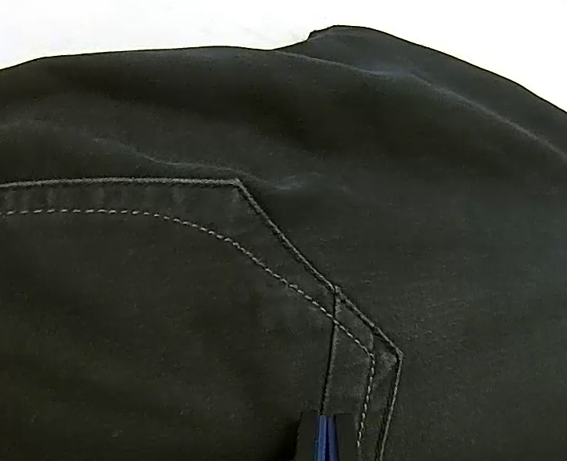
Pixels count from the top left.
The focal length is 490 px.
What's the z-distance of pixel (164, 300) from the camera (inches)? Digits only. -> 5.0
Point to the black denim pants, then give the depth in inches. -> (149, 304), 4.9 inches
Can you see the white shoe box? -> no
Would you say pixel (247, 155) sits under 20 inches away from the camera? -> yes
